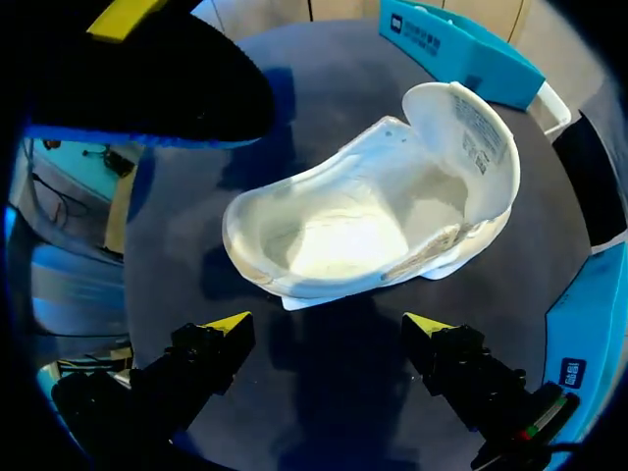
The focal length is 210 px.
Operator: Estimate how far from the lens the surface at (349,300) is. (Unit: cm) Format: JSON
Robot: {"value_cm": 19.5}
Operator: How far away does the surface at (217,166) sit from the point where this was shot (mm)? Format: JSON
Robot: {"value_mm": 247}
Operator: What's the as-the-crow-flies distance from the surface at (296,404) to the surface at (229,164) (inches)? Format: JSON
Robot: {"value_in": 12.1}
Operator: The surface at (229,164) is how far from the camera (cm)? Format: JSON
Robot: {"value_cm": 24.5}
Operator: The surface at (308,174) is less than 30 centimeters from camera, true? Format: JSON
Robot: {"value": true}
